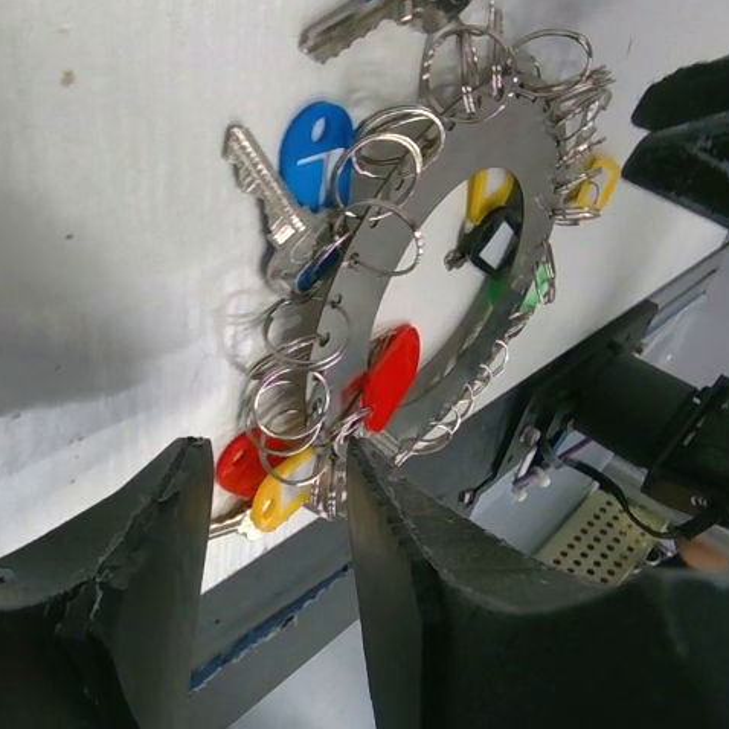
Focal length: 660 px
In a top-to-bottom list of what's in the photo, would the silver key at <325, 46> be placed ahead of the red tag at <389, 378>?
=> Yes
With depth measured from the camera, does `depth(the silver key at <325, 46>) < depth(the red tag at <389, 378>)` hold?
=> Yes
